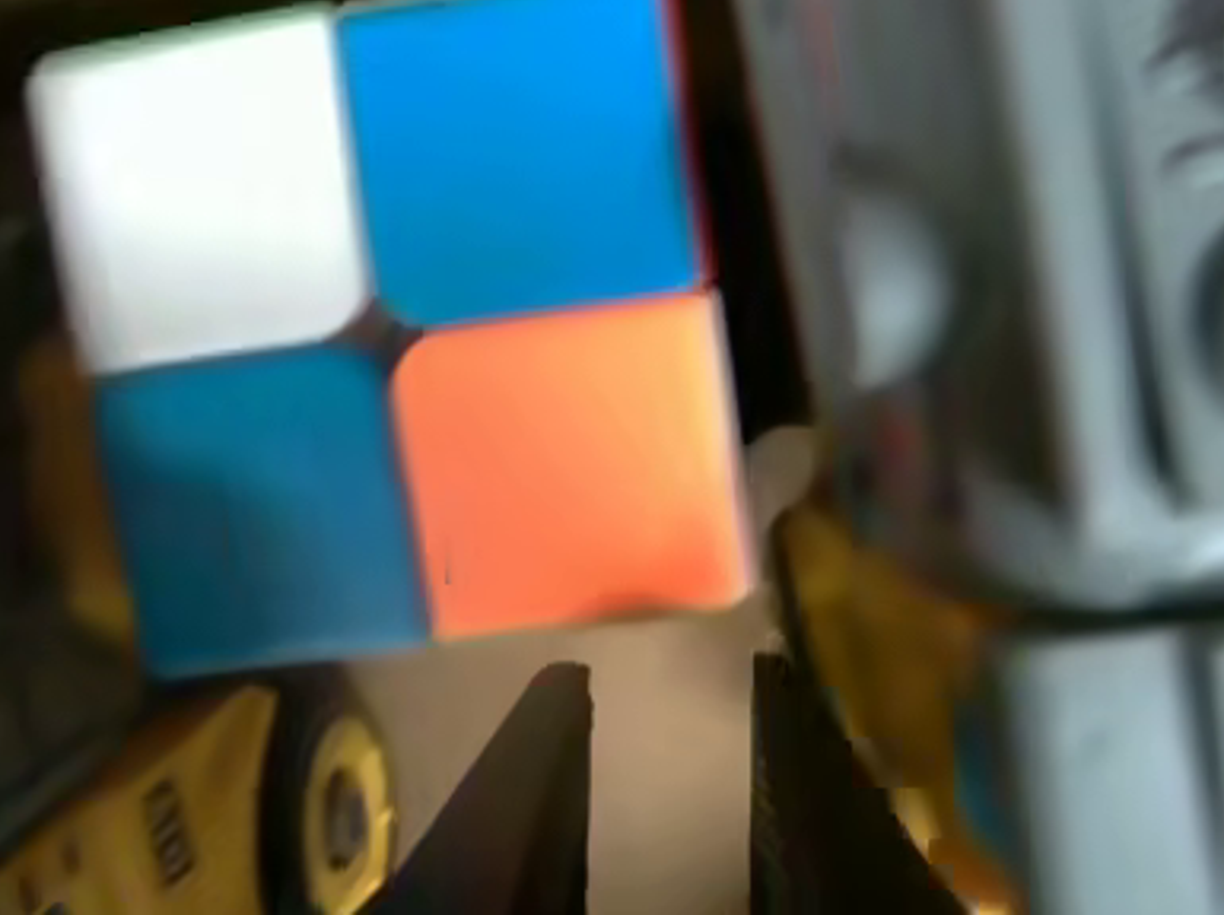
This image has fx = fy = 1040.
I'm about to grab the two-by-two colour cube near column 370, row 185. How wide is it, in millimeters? 49
